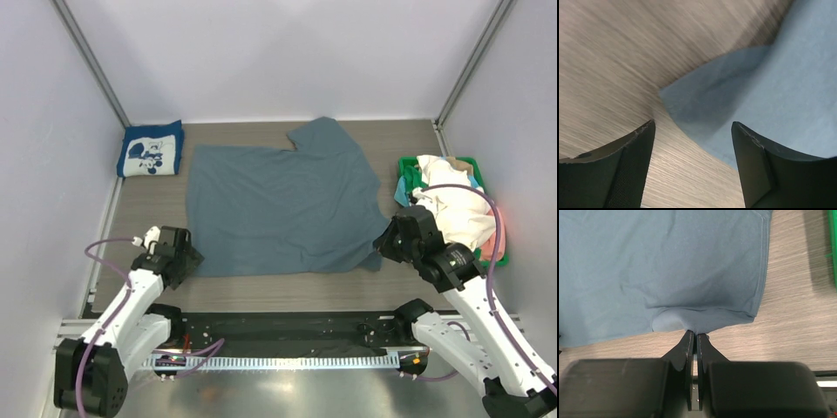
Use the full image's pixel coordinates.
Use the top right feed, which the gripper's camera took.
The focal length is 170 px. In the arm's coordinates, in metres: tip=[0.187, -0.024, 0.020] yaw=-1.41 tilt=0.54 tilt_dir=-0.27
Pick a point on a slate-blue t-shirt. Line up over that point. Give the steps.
Slate-blue t-shirt: pixel (776, 86)
Spot straight below the gripper: (691, 120)
Error right in the image ≈ 0.083 m
Error up in the image ≈ 0.027 m
Image right, in the arm's axes = (cos(yaw), sin(yaw)) = (cos(-1.41), sin(-1.41)) = (0.160, -0.987)
Image up, in the arm's axes = (-sin(yaw), cos(yaw)) = (0.987, 0.160)
Move = error right × image right + error up × image up = 0.083 × (0.160, -0.987) + 0.027 × (0.987, 0.160) = (0.040, -0.078) m
Goal = tip + move = (0.187, -0.024) + (0.040, -0.078) = (0.227, -0.102) m
Distance to move = √(0.040² + (-0.078)²) = 0.088 m
Lined up already (within 0.02 m)? 0.088 ≥ 0.02, so no
